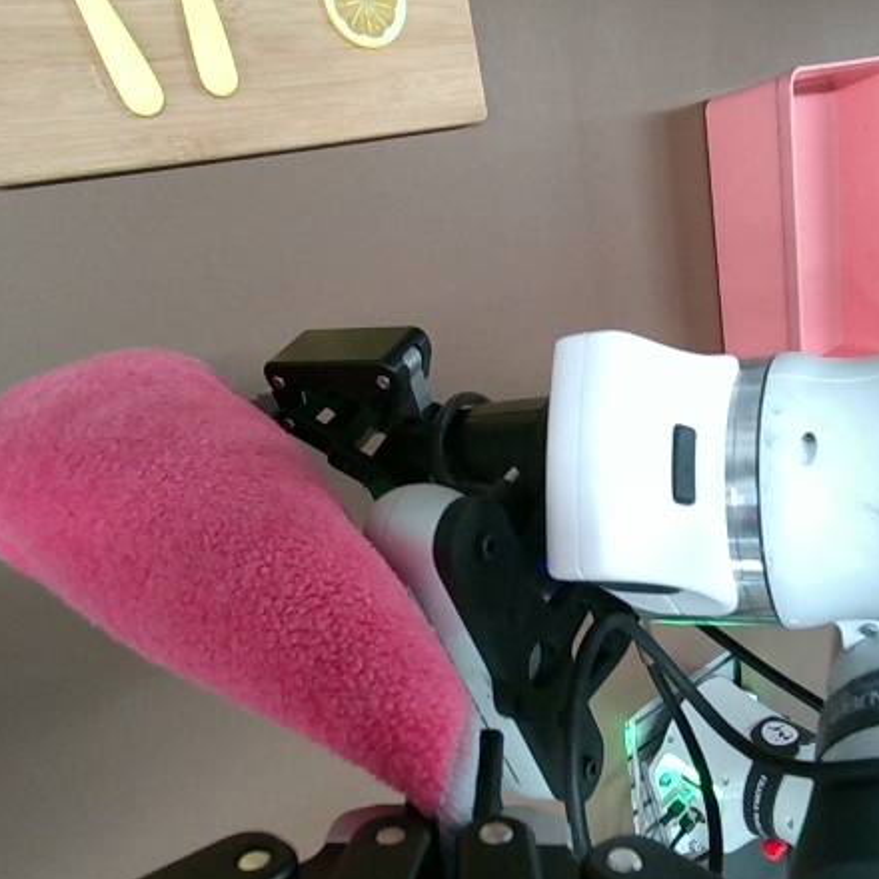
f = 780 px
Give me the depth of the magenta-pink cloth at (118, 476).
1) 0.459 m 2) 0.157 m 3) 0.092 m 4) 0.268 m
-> 2
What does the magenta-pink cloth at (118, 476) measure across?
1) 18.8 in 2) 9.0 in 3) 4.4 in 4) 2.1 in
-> 4
